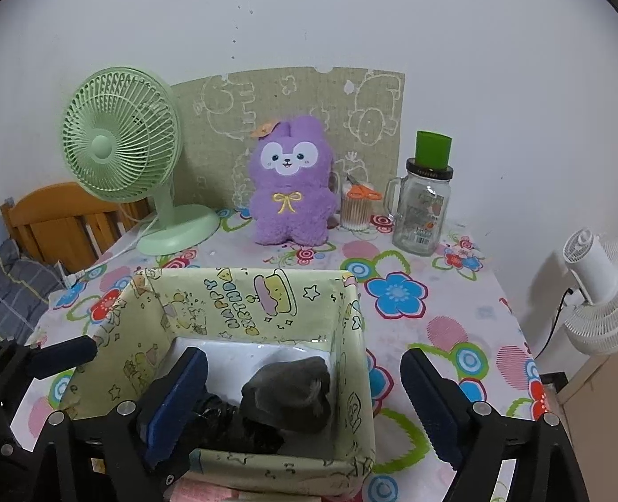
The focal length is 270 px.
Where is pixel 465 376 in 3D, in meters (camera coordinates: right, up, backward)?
(0.163, -0.125, -0.226)

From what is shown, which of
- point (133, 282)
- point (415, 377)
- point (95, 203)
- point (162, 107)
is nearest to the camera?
point (415, 377)

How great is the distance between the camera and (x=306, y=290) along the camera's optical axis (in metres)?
0.219

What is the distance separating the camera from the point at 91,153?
27.5 centimetres

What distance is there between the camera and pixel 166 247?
42.4cm

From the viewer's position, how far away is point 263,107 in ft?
1.481

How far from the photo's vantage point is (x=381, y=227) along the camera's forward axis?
0.485 m

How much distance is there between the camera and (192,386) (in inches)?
3.51

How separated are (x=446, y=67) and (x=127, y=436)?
1.884ft

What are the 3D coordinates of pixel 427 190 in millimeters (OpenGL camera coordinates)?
(169, 89, -358)

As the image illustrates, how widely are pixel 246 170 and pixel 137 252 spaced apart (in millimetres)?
266

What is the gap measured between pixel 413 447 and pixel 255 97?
554 millimetres

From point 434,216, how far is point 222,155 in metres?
0.409

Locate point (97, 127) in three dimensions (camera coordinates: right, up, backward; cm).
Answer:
(-27.9, 17.5, -25.7)

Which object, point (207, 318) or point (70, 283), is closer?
point (207, 318)

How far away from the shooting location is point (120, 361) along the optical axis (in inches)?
6.69

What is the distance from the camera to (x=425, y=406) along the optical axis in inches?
3.20

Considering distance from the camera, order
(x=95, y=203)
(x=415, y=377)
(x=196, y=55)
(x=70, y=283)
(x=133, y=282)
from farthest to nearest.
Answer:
(x=95, y=203), (x=196, y=55), (x=70, y=283), (x=133, y=282), (x=415, y=377)

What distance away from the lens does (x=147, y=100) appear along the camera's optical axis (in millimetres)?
267

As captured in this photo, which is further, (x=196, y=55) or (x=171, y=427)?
(x=196, y=55)

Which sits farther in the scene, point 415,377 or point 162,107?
point 162,107

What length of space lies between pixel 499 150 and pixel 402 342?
17.11 inches

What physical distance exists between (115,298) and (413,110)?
580 millimetres
